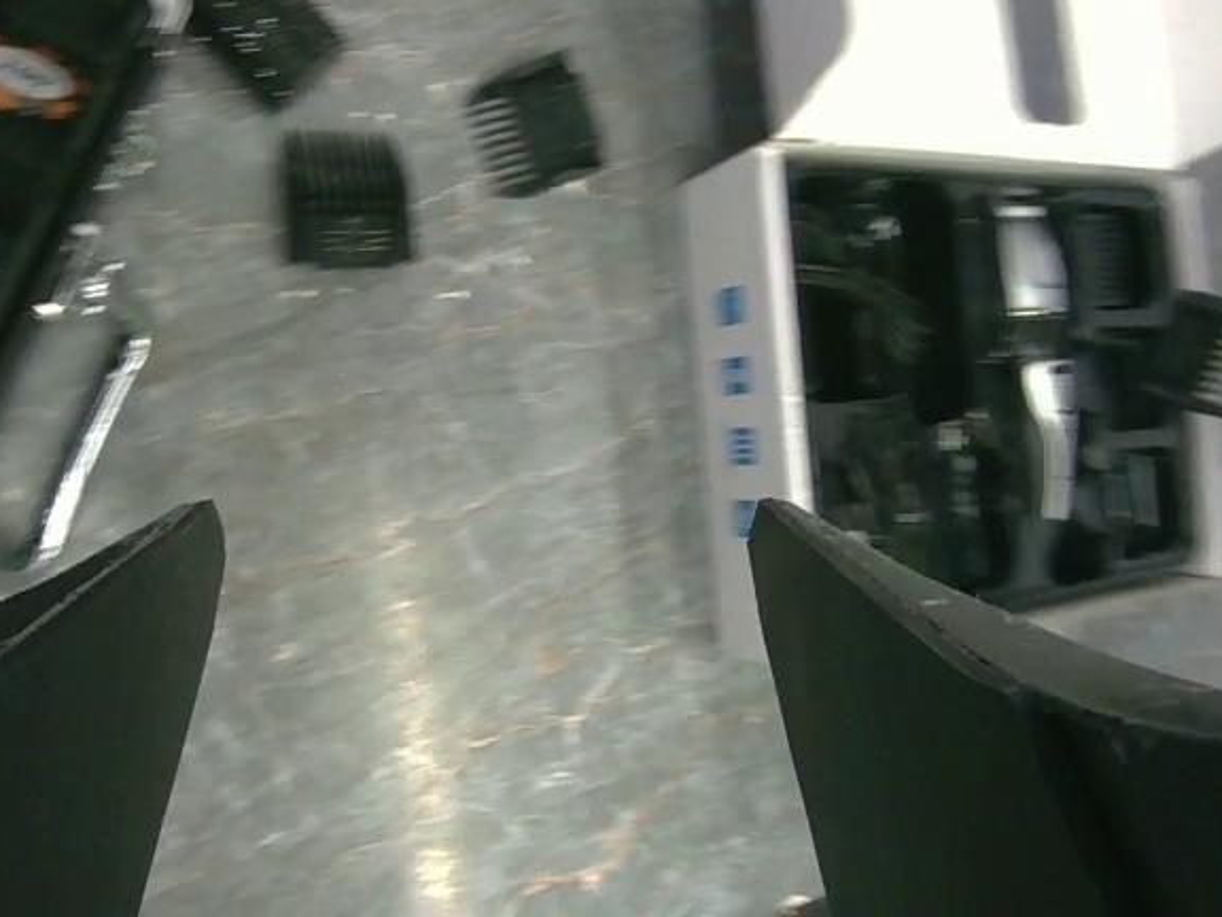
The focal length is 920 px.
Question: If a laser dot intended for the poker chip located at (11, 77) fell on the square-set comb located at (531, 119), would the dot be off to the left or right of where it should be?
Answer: right

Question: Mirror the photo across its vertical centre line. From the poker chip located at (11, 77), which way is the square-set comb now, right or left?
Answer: left

